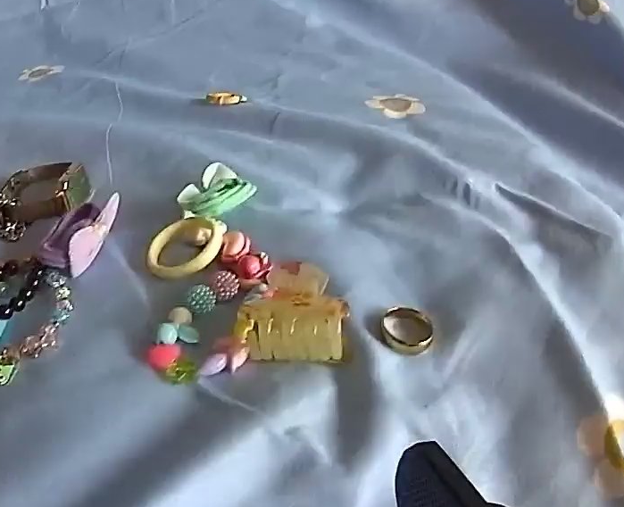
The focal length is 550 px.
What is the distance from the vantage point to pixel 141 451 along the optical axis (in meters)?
0.166

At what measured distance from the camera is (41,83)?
447 mm

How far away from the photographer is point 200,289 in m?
0.228

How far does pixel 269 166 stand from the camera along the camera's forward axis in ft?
1.058

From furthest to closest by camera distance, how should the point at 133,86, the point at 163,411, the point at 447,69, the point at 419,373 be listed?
the point at 447,69, the point at 133,86, the point at 419,373, the point at 163,411

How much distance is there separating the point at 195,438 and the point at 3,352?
0.099 meters

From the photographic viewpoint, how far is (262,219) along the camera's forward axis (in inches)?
11.30

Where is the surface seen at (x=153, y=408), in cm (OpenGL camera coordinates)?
(-5.5, -5.5, -18.4)

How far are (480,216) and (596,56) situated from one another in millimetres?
331

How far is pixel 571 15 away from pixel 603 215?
12.55 inches

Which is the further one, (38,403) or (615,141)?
(615,141)

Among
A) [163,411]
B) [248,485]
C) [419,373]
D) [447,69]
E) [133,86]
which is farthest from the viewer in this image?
[447,69]

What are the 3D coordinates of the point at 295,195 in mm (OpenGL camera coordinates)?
(-9, 32, -307)

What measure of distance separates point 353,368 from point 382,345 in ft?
0.056

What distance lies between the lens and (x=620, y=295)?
0.793 ft

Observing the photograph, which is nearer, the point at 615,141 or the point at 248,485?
the point at 248,485

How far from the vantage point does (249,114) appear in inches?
14.53

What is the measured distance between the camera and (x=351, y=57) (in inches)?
19.77

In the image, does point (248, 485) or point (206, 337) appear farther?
point (206, 337)

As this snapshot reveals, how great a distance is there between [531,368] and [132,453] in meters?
0.154

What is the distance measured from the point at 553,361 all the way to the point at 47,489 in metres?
0.194

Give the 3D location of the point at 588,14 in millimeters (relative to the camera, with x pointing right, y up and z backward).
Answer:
(304, 242, -484)

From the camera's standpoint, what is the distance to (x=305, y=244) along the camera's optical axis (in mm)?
268
